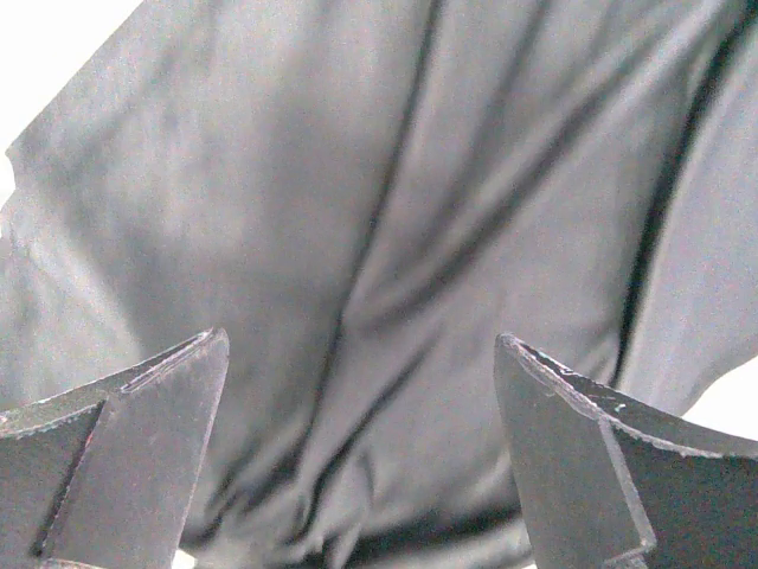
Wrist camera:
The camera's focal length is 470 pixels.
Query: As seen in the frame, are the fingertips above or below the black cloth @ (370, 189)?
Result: below
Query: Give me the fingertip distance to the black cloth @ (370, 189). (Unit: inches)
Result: roughly 3.8 inches
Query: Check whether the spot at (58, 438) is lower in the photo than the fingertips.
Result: yes
